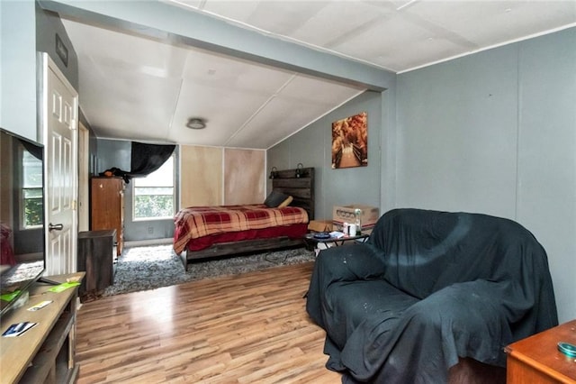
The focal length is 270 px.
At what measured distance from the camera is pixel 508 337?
56.9 inches

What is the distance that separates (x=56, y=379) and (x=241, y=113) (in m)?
3.81

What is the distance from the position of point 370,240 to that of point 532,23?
2.12 metres

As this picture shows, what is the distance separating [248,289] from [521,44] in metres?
3.49

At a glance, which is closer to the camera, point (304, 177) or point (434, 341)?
point (434, 341)

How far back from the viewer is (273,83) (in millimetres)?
3514

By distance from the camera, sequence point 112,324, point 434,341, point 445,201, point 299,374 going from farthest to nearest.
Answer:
point 445,201 → point 112,324 → point 299,374 → point 434,341

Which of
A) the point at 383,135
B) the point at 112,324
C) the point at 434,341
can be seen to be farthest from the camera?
the point at 383,135

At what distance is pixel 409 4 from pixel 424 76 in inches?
49.0

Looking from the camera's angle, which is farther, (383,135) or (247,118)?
(247,118)

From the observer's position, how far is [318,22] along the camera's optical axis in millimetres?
2203

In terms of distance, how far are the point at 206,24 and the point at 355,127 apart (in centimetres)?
246

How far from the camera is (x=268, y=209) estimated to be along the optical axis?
15.7ft

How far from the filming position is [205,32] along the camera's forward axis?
220 cm

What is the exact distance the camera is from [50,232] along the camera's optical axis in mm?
1941

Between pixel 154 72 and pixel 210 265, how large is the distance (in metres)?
2.66

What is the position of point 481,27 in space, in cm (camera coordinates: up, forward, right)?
(133, 216, 156)

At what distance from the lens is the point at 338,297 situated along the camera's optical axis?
6.56 feet

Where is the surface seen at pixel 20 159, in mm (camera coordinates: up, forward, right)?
(160, 1300, -1304)

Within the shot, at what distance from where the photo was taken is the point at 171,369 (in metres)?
1.81

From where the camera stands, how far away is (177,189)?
594cm

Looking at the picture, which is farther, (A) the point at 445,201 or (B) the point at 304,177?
(B) the point at 304,177

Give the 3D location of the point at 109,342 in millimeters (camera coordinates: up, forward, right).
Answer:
(-1170, 2084, -1395)
